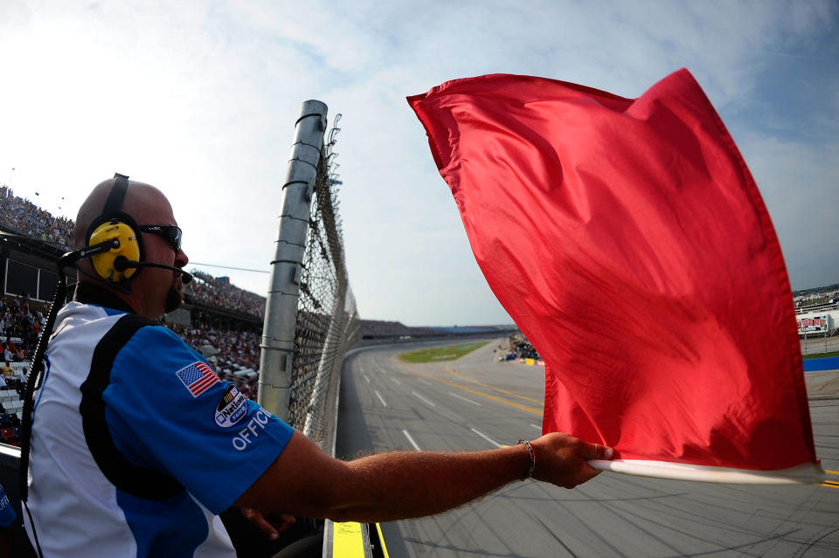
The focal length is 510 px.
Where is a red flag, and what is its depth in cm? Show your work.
Location: (632, 265)
Edge pixels: (492, 77), (807, 478)
Size in pixels = sqrt((807 - 492)^2 + (478 - 77)^2) = 510 px
True size: about 94.3 cm
Distance from the camera = focal length * true size / size in pixels = 510 * 94.3 / 510 = 94.3 cm
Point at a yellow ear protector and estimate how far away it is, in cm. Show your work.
Location: (118, 232)
Edge pixels: (114, 282), (117, 173)
Size in pixels = sqrt((117 - 114)^2 + (282 - 173)^2) = 109 px
True size: about 18.3 cm
Distance from the camera = focal length * true size / size in pixels = 510 * 18.3 / 109 = 85.6 cm
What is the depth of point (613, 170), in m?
0.960
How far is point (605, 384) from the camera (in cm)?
99.2
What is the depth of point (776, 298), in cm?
78.4
